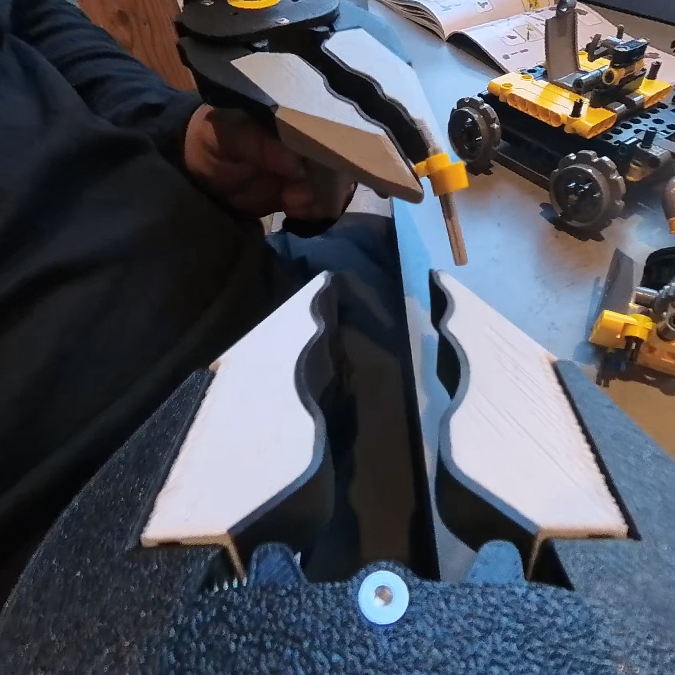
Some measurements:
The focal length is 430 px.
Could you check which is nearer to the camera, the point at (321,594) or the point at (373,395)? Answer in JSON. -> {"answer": "point at (321,594)"}
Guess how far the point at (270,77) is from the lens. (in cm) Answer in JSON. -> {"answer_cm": 17.2}
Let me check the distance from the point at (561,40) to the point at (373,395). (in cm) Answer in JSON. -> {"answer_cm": 22.6}
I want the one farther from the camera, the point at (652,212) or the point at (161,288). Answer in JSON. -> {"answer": "point at (652,212)"}
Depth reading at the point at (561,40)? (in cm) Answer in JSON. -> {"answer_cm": 22.4}
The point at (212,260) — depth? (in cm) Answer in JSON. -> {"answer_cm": 20.6}
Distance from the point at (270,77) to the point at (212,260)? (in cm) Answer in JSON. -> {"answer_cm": 8.1}
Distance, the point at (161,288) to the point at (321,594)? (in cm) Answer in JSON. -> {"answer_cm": 15.3}
